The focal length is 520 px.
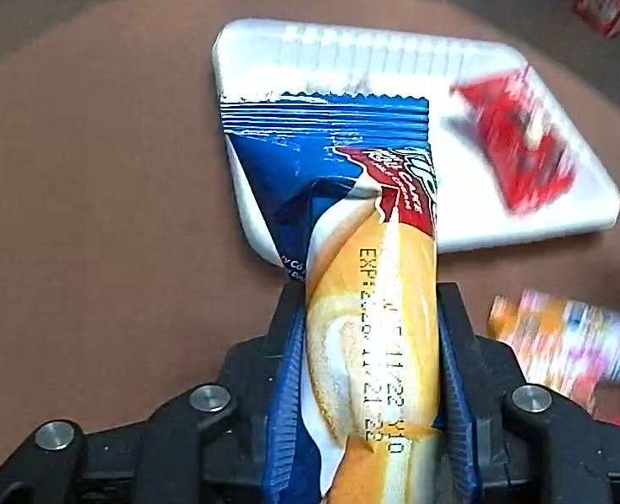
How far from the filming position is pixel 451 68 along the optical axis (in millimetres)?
442

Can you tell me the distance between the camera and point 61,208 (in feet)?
1.02

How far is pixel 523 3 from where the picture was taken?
1908mm

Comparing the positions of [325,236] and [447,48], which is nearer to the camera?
[325,236]

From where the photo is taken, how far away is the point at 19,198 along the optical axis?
304mm

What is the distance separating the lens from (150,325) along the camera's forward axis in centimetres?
28.5

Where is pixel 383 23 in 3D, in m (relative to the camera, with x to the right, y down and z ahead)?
(0.079, -0.253, 0.532)

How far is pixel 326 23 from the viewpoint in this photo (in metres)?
0.51

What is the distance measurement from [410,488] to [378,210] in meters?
0.06

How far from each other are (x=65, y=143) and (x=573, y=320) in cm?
38.6

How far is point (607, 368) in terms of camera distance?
0.33 meters

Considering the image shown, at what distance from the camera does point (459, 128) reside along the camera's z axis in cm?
43.1

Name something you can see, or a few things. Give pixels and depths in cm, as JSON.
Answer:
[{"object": "red snack pack", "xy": [516, 142], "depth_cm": 39.6}, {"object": "blue roll-cake packet", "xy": [365, 352], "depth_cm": 9.6}, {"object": "white tray", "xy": [563, 214], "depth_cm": 37.6}]

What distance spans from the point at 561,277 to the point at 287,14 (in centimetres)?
37.2

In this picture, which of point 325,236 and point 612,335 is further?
point 612,335

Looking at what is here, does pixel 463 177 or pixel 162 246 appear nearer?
pixel 162 246

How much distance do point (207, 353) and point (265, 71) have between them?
23.6cm

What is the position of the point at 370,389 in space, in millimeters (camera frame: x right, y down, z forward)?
(11, 26, 93)
